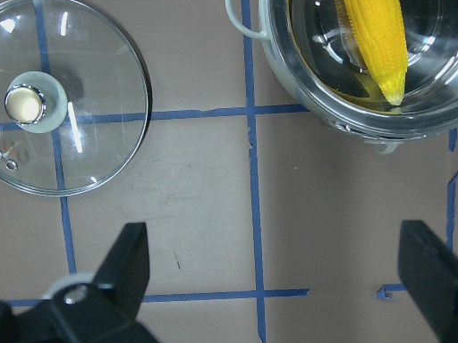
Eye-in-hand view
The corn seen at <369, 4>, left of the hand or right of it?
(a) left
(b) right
b
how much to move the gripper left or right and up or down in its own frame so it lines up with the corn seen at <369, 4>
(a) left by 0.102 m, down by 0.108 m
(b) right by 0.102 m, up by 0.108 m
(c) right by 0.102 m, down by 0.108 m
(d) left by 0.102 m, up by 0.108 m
b
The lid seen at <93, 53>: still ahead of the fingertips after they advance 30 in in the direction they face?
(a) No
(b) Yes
a
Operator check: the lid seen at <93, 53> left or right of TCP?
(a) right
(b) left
b
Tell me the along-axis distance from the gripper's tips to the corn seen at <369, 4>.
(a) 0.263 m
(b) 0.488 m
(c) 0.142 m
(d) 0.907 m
a
